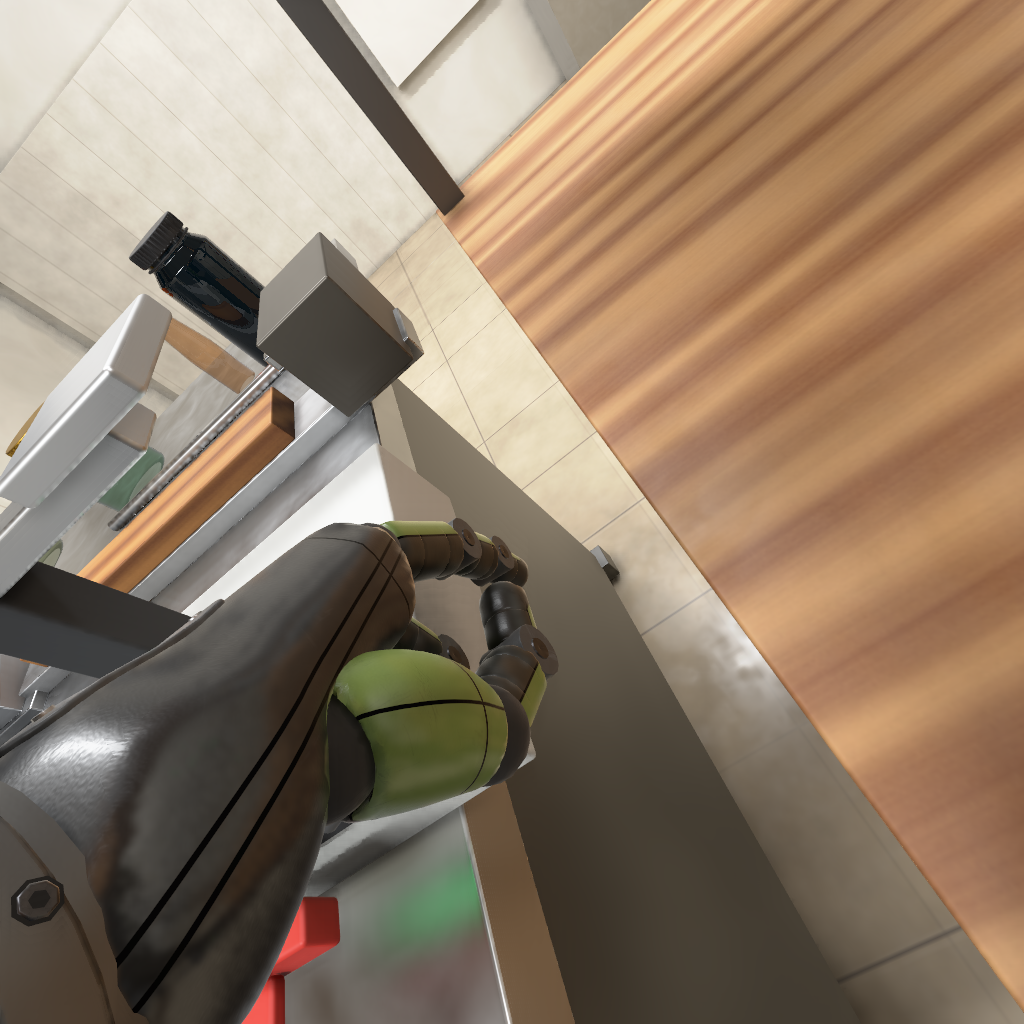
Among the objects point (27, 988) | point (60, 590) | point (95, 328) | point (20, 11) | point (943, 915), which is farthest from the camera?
point (95, 328)

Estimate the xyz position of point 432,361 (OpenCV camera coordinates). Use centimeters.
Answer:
(-33.7, -63.8, 234.9)

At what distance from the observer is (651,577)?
4.085 feet

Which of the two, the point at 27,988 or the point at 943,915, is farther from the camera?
the point at 943,915

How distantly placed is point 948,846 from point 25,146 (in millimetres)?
3778

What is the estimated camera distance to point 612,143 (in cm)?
45.7

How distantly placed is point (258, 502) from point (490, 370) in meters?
1.66

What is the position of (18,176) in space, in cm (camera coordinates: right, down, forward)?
(-230.9, -156.9, 259.3)

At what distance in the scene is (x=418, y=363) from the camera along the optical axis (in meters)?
2.42

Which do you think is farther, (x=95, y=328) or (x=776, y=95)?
(x=95, y=328)

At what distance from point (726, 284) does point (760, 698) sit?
898mm

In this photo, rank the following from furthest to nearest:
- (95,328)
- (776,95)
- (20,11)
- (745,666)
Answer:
(95,328), (20,11), (745,666), (776,95)

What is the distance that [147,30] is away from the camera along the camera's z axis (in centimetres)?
241.1

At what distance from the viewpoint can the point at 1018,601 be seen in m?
0.17

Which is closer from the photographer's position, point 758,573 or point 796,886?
point 758,573

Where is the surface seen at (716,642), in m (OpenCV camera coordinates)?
(0.403, 0.257, 1.092)

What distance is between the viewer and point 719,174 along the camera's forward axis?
0.35 metres

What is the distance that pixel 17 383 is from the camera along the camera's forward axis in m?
2.65

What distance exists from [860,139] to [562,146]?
291 mm

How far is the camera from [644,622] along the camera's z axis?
3.943 ft

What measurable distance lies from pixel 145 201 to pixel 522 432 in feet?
8.23

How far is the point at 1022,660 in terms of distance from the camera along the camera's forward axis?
0.16 m

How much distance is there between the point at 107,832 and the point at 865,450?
9.61 inches
